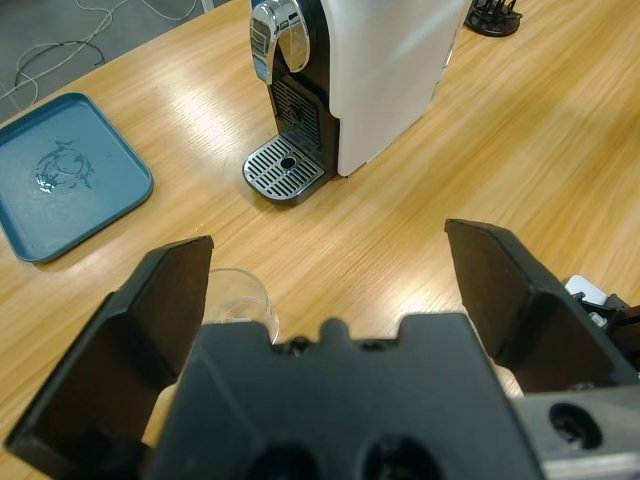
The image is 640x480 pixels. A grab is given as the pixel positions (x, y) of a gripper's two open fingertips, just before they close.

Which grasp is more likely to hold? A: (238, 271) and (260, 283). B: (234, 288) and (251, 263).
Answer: B

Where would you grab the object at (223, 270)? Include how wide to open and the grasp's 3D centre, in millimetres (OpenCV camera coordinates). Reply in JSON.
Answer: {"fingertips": [[239, 288], [253, 266]], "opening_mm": 28, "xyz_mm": [-87, 19, 325]}

